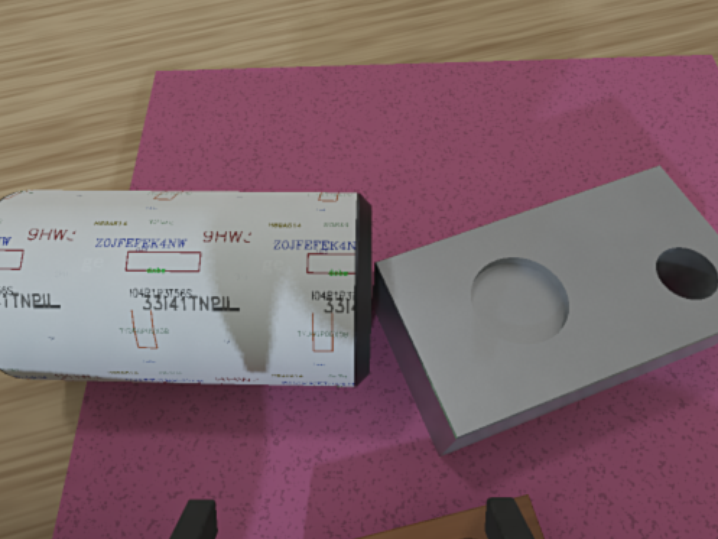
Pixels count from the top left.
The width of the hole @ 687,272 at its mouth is 0.021 m.
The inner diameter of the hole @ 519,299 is 0.032 m.
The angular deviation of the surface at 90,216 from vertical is 76°.
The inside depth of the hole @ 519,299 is 0.004 m.
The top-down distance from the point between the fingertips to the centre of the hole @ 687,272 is 0.138 m.
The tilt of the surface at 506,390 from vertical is 90°.
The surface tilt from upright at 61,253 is 79°.
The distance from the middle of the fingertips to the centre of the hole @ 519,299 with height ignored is 0.088 m.
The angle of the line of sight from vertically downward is 29°.
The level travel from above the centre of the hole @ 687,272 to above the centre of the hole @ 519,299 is 0.059 m.
